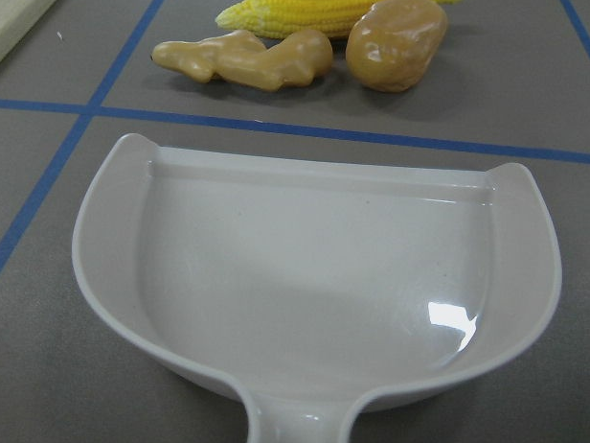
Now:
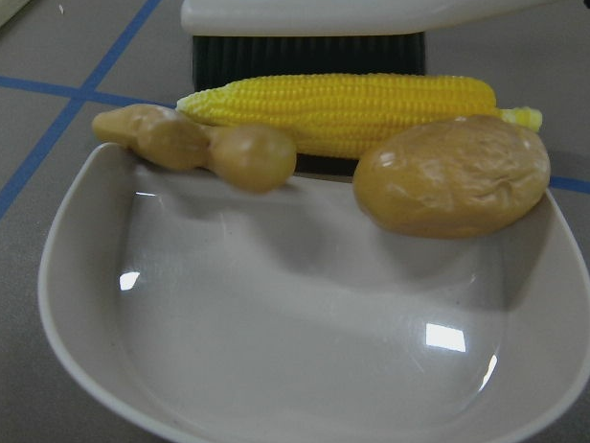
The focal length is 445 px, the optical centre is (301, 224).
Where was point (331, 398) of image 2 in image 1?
[348, 351]
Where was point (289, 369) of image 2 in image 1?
[307, 331]
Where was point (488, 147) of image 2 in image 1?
moved
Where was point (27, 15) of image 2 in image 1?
[28, 44]
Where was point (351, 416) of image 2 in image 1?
[367, 365]
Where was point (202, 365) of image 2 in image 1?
[229, 334]
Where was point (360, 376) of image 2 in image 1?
[371, 331]
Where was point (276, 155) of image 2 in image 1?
moved
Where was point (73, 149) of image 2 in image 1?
[87, 159]
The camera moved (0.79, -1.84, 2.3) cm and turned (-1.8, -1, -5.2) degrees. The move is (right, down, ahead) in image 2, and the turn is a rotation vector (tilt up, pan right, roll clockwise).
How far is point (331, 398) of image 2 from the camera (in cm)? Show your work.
In image 1: (348, 351)
Lens distortion: small
Corrected for the turn = (348, 351) rotated by (1.8, 1, 5.2) degrees = (344, 340)
Shift in y = 340 - 398 = -58 px
Pixels from centre = 340 - 224 = 116 px
Depth = (focal length × move down - pixels from centre × move ahead) / shift = (445 × (-1.84) - 116 × 2.3) / (-58) = (-818.8 - 266.8) / (-58) = -1085.6 / (-58) = 18.7 cm
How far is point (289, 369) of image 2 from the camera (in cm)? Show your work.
In image 1: (307, 331)
Lens distortion: small
Corrected for the turn = (307, 331) rotated by (1.8, 1, 5.2) degrees = (306, 317)
Shift in y = 317 - 369 = -52 px
Pixels from centre = 317 - 224 = 93 px
Depth = (focal length × move down - pixels from centre × move ahead) / shift = (445 × (-1.84) - 93 × 2.3) / (-52) = (-818.8 - 213.9) / (-52) = -1032.7 / (-52) = 19.9 cm
